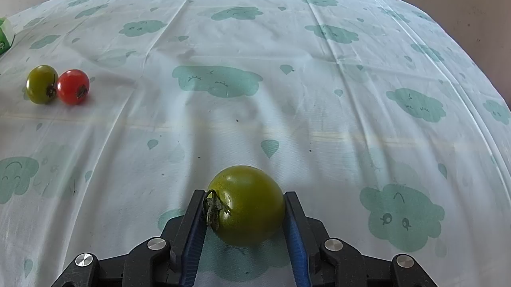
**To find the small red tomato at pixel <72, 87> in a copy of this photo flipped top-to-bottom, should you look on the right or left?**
left

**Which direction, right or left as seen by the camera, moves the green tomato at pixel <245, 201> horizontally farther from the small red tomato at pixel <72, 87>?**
right

